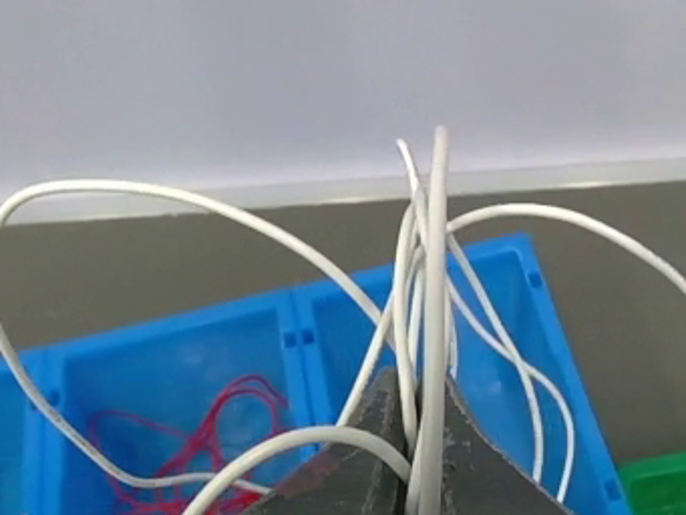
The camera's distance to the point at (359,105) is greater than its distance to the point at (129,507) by 0.097 m.
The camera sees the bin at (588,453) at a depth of 0.407 m.
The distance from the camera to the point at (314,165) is 0.690 m.
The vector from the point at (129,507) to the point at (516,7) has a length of 0.429 m.
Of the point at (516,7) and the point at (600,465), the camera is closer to the point at (600,465).
